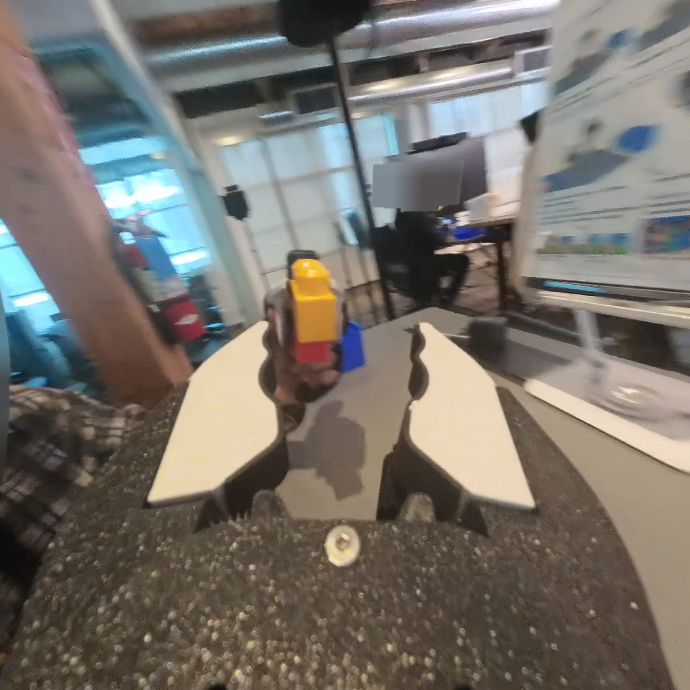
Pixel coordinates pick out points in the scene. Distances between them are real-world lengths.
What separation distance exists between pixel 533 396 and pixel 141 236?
3.274ft

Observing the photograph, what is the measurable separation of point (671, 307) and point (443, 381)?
0.38m

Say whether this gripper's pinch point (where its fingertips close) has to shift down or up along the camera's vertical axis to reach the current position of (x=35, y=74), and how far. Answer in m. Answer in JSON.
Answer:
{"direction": "up", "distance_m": 0.643}

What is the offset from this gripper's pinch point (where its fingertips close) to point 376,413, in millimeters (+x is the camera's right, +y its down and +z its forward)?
(58, 136, 393)

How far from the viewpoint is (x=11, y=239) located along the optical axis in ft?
2.23

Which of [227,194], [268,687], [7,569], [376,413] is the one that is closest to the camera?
[268,687]

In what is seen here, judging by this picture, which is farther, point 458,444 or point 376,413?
point 376,413

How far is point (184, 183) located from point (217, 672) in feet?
16.92

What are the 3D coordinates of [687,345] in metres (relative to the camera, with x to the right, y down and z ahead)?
(1.530, 0.004, 1.293)

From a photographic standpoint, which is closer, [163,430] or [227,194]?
[163,430]

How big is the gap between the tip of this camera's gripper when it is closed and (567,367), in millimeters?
545

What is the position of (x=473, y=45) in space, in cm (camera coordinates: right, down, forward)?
(189.6, -443.3, 428.5)

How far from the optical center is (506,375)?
0.54 m

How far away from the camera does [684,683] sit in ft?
0.61

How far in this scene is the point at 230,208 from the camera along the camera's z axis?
334.8 cm

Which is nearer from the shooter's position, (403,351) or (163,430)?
(163,430)

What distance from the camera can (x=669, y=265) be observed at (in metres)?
0.30

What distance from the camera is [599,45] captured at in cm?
32.4

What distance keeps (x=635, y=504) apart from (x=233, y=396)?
408 millimetres

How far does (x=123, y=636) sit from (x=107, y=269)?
93.6 cm

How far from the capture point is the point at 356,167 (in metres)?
1.37

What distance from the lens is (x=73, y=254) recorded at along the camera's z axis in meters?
0.71

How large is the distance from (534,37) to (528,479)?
7033 mm

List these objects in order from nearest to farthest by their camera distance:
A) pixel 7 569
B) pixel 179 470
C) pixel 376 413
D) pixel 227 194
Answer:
pixel 179 470 < pixel 7 569 < pixel 376 413 < pixel 227 194

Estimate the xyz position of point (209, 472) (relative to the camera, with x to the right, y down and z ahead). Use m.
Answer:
(-0.030, 0.028, 0.064)

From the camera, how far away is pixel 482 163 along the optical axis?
172.46 inches

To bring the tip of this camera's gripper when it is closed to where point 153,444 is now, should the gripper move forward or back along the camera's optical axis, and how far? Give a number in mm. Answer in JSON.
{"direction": "back", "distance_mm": 74}
